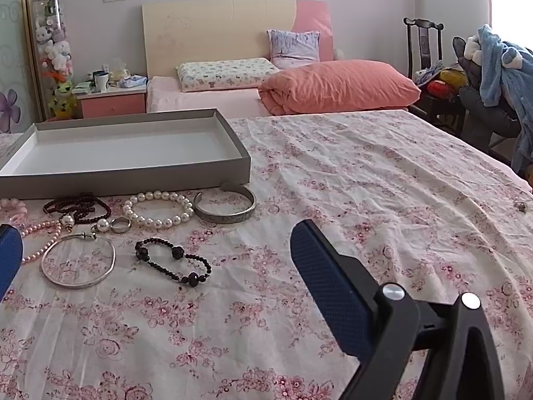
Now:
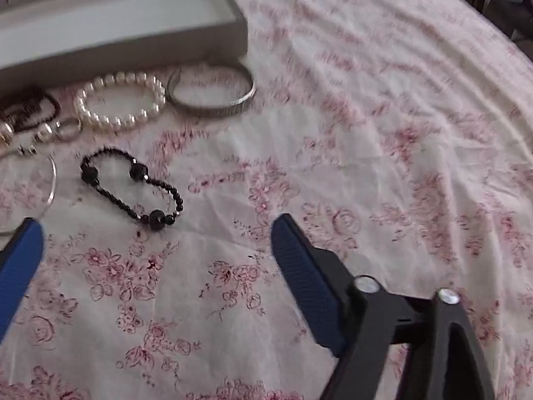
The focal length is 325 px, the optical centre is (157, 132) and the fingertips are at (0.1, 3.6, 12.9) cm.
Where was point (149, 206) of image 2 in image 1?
[187, 272]
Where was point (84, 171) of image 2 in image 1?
[137, 250]
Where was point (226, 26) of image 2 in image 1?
[234, 161]
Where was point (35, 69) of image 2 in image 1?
[85, 179]
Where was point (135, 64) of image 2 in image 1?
[167, 186]
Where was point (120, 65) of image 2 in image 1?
[155, 185]
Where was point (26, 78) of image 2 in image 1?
[77, 185]
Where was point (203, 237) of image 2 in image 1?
[224, 290]
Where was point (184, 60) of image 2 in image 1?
[203, 186]
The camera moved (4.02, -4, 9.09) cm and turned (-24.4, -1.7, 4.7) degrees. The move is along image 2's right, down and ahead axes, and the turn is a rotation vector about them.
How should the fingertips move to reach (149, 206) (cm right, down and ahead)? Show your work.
Same point in image 1: (187, 272)
Lens distortion: too large to triangulate
Depth by eye ≈ 17.6 cm
Right of the camera = (x - centre x) * depth / focal length = (149 - 157) * 17.6 / 325 = -0.4 cm
Down from the camera = (y - centre y) * depth / focal length = (206 - 132) * 17.6 / 325 = 4.0 cm
From the fingertips = (right, down, depth) - fingertips = (-0.4, 4.0, 17.6) - (0.1, 3.6, 12.9) = (-0.5, 0.4, 4.7) cm
Between the fingers? no
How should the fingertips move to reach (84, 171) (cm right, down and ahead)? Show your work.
Same point in image 1: (137, 250)
Lens distortion: small
Without the rotation = (137, 250) rotated by (24.4, 1.7, -4.7) degrees = (151, 108)
Disparity in x = 151 - 84 = 67 px
Pixels from centre = 151 - 157 = -6 px
Depth = (focal length * move right - pixels from centre * move ahead) / disparity = (325 * 4.02 - (-6) * 9.09) / 67 = (1306.5 - (-54.54)) / 67 = 1361.04 / 67 = 20.3 cm
Right of the camera ≈ -4.7 cm
Down from the camera ≈ 2.5 cm
From the fingertips = (right, down, depth) - fingertips = (-4.7, 2.5, 20.3) - (0.1, 3.6, 12.9) = (-4.8, -1.1, 7.4) cm
Between the fingers? no
